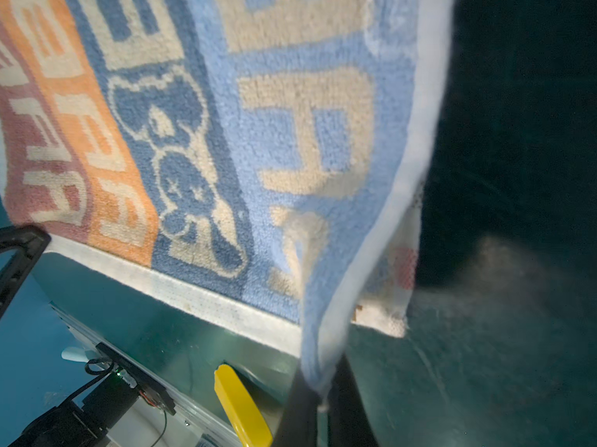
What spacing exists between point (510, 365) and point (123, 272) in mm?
193

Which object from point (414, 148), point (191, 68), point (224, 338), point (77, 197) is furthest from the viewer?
point (224, 338)

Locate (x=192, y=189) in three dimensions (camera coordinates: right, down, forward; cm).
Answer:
(-4.2, -1.3, 10.6)

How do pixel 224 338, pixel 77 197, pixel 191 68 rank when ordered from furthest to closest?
pixel 224 338 → pixel 77 197 → pixel 191 68

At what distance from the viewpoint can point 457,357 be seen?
0.097m

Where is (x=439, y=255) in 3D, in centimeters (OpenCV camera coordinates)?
(4.5, 0.9, 8.1)

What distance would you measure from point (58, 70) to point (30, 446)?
50.8 cm

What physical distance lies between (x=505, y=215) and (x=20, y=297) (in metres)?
0.840

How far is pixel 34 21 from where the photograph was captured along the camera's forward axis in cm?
10.7

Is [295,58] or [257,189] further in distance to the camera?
[257,189]

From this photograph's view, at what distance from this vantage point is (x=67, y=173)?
15.4cm

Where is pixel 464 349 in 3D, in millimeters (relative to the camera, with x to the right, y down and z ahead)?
(61, 43, 93)

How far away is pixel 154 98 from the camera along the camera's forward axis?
3.71 inches

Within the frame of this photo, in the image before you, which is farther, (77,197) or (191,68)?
(77,197)

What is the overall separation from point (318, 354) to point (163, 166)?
90mm

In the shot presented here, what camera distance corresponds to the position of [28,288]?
0.602 m

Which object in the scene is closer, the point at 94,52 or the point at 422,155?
the point at 422,155

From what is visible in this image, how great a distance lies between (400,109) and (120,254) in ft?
0.551

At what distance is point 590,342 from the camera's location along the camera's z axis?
70 millimetres

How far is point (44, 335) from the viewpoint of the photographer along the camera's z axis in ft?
2.093

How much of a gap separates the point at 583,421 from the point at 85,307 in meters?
0.549

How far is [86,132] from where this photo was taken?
0.126 metres

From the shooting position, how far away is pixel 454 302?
0.086 metres
